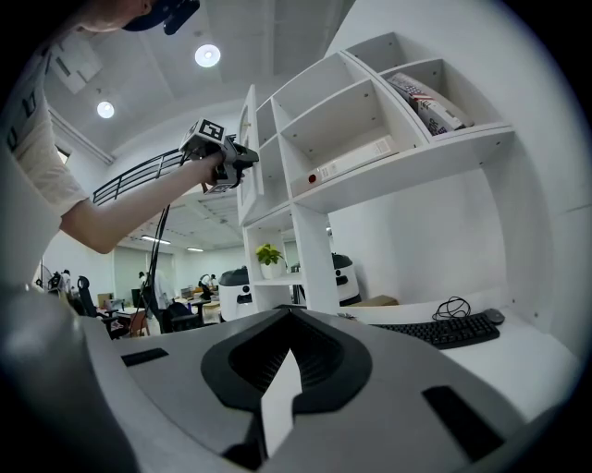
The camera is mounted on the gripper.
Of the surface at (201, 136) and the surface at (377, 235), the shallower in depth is the surface at (201, 136).
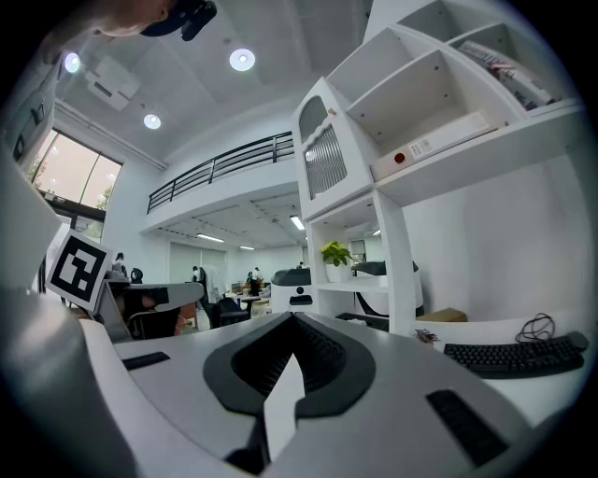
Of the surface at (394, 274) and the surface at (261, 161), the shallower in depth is the surface at (394, 274).
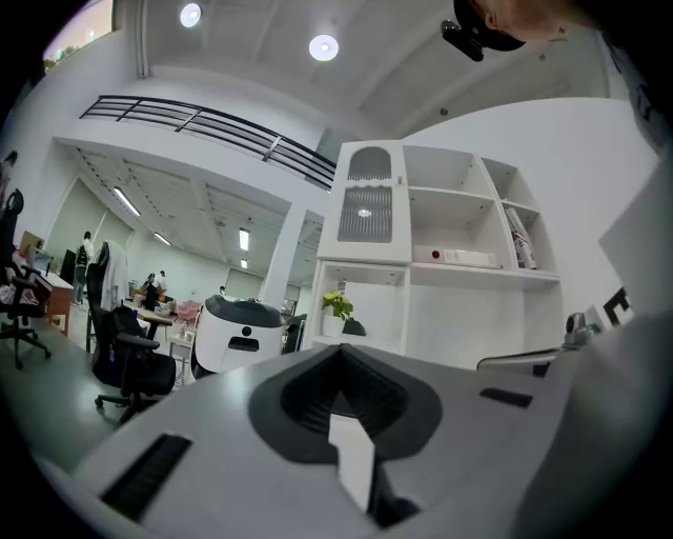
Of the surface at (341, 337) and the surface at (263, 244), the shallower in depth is the surface at (341, 337).
